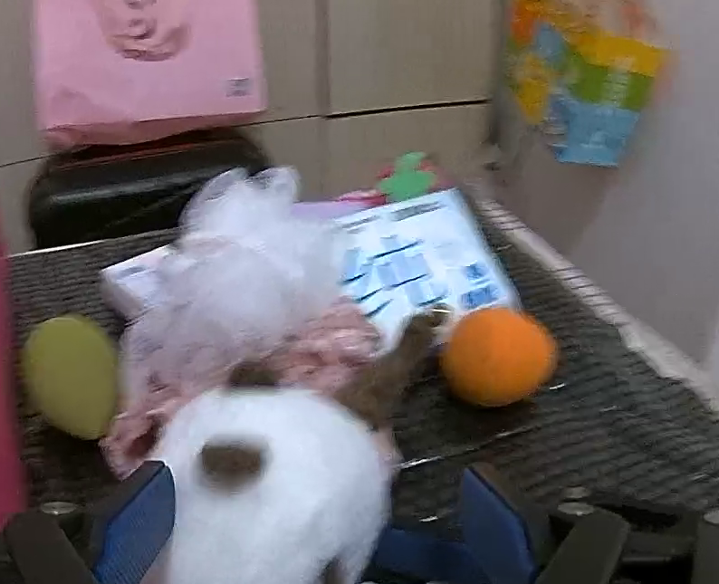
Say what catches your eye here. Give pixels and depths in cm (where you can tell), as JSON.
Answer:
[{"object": "white plush toy", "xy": [273, 502], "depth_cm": 14.3}, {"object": "pink bag", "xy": [146, 41], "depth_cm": 86.4}, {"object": "black suitcase", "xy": [141, 195], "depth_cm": 86.4}, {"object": "white mesh pouf", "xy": [250, 267]}, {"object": "wipes pack", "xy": [422, 258], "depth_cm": 30.5}, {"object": "dark mesh table", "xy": [621, 430]}]

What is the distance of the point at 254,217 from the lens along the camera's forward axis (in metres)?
0.242

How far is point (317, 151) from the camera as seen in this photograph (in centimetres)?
119.0

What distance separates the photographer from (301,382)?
0.227 meters

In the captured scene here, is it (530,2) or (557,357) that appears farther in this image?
(530,2)

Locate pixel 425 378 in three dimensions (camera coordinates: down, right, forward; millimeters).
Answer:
(37, 29, 295)

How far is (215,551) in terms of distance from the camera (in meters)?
0.138

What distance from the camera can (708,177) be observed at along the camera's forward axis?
2.561 feet

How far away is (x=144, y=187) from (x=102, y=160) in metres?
0.091

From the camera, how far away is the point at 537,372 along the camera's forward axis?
0.871 feet

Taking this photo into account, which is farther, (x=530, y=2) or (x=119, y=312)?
(x=530, y=2)

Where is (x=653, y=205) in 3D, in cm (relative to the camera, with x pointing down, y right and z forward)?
(-12.5, 42.1, 90.1)

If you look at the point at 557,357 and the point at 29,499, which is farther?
the point at 557,357

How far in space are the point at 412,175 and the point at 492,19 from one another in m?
0.955

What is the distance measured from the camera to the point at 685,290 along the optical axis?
86.2cm

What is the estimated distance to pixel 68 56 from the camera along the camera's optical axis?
0.831 meters

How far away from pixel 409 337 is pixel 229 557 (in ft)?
0.405

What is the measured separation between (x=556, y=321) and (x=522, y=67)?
76.0cm
